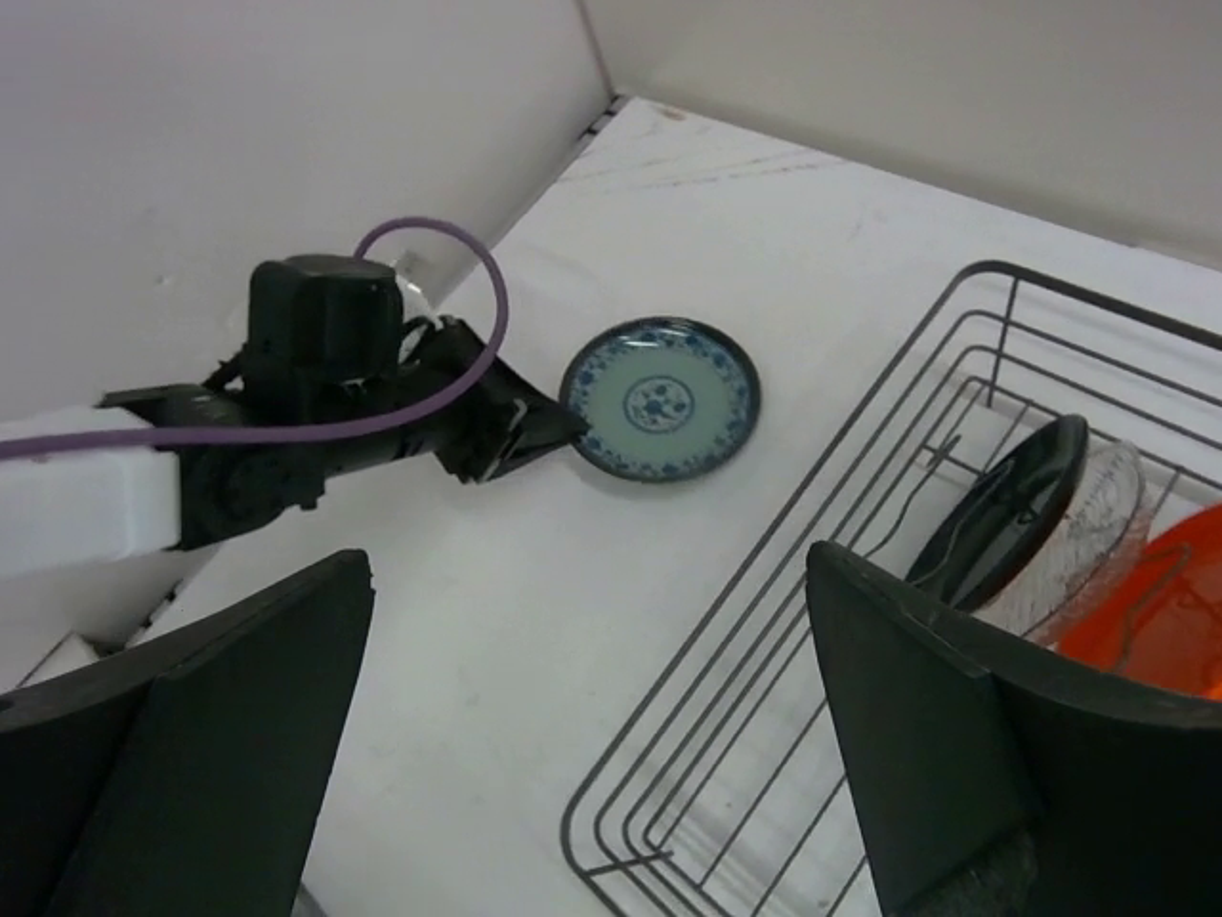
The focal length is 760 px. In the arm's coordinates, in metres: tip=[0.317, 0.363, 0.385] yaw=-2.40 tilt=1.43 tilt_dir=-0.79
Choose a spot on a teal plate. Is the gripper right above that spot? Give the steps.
Teal plate: pixel (663, 390)
Where the gripper would land: (765, 801)
Error right in the image ≈ -0.045 m
Error up in the image ≈ 0.292 m
Image right, in the arm's axes = (cos(yaw), sin(yaw)) = (cos(-2.40), sin(-2.40)) = (-0.737, -0.675)
Image up, in the arm's axes = (-sin(yaw), cos(yaw)) = (0.675, -0.737)
Move = error right × image right + error up × image up = -0.045 × (-0.737, -0.675) + 0.292 × (0.675, -0.737) = (0.230, -0.185) m
Target = tip + move = (0.317, 0.363) + (0.230, -0.185) = (0.547, 0.178) m
Distance to move = √(0.230² + (-0.185)²) = 0.295 m
Lined up (within 0.02 m)? 0.295 ≥ 0.02, so no
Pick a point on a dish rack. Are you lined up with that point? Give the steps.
Dish rack: pixel (715, 807)
Where the gripper would land: (765, 801)
Error right in the image ≈ -0.030 m
Error up in the image ≈ -0.002 m
Image right, in the arm's axes = (cos(yaw), sin(yaw)) = (cos(-2.40), sin(-2.40)) = (-0.737, -0.675)
Image up, in the arm's axes = (-sin(yaw), cos(yaw)) = (0.675, -0.737)
Move = error right × image right + error up × image up = -0.030 × (-0.737, -0.675) + (-0.002) × (0.675, -0.737) = (0.021, 0.022) m
Target = tip + move = (0.317, 0.363) + (0.021, 0.022) = (0.338, 0.385) m
Distance to move = √(0.021² + 0.022²) = 0.030 m
Lined up (within 0.02 m)? 0.030 ≥ 0.02, so no
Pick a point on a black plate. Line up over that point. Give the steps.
Black plate: pixel (1016, 505)
Where the gripper would land: (765, 801)
Error right in the image ≈ 0.147 m
Error up in the image ≈ 0.113 m
Image right, in the arm's axes = (cos(yaw), sin(yaw)) = (cos(-2.40), sin(-2.40)) = (-0.737, -0.675)
Image up, in the arm's axes = (-sin(yaw), cos(yaw)) = (0.675, -0.737)
Move = error right × image right + error up × image up = 0.147 × (-0.737, -0.675) + 0.113 × (0.675, -0.737) = (-0.032, -0.183) m
Target = tip + move = (0.317, 0.363) + (-0.032, -0.183) = (0.285, 0.180) m
Distance to move = √((-0.032)² + (-0.183)²) = 0.186 m
Lined up to begin with (within 0.02 m)? 0.186 ≥ 0.02, so no
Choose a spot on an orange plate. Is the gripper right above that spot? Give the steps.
Orange plate: pixel (1169, 602)
Where the gripper would land: (765, 801)
Error right in the image ≈ 0.216 m
Error up in the image ≈ 0.072 m
Image right, in the arm's axes = (cos(yaw), sin(yaw)) = (cos(-2.40), sin(-2.40)) = (-0.737, -0.675)
Image up, in the arm's axes = (-sin(yaw), cos(yaw)) = (0.675, -0.737)
Move = error right × image right + error up × image up = 0.216 × (-0.737, -0.675) + 0.072 × (0.675, -0.737) = (-0.111, -0.199) m
Target = tip + move = (0.317, 0.363) + (-0.111, -0.199) = (0.206, 0.164) m
Distance to move = √((-0.111)² + (-0.199)²) = 0.228 m
Lined up (within 0.02 m)? 0.228 ≥ 0.02, so no
